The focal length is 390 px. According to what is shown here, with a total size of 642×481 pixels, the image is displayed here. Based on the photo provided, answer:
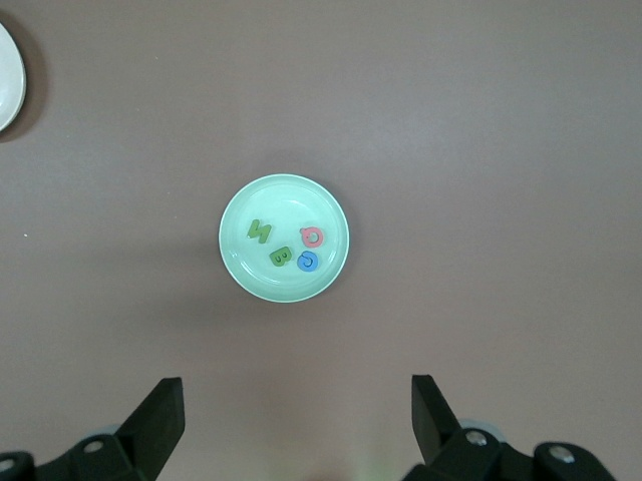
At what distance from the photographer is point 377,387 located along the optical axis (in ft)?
2.14

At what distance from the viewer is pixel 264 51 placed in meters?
0.57

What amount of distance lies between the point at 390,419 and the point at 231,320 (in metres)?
0.32

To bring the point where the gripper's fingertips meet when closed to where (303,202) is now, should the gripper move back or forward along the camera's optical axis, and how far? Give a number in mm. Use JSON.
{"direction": "forward", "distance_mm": 438}

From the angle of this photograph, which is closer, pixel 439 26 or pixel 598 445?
pixel 439 26

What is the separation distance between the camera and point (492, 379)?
0.65 meters

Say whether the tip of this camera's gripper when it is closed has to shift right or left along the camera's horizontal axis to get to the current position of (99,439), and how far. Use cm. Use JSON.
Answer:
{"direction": "left", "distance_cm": 5.1}

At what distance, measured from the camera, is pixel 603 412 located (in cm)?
65.4

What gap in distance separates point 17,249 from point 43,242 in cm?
4.6

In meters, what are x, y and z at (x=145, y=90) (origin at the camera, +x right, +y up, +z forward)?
(-0.269, 0.230, 0.584)

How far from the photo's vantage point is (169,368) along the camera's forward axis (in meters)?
0.65

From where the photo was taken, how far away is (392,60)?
572 millimetres

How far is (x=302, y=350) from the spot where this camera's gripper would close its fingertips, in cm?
49.6

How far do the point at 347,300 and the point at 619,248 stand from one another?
43.9 centimetres

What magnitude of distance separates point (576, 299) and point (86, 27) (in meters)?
0.87

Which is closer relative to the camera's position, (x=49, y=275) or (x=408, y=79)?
(x=408, y=79)

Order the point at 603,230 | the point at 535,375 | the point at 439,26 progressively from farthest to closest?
the point at 535,375 > the point at 603,230 > the point at 439,26

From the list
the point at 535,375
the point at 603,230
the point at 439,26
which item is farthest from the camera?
the point at 535,375

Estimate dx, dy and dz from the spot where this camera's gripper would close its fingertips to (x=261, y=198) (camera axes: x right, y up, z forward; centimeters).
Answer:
(-8.5, 12.7, 43.7)

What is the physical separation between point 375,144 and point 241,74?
227 millimetres

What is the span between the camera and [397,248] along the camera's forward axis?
2.019 feet

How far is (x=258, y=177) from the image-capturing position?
602 millimetres

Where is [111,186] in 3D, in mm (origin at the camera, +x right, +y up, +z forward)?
(-333, 87, 607)

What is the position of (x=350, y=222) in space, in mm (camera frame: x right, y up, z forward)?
(43, 30, 610)

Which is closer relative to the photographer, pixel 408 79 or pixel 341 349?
pixel 408 79

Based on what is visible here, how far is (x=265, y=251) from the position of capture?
0.61 metres

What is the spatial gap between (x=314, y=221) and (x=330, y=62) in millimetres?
239
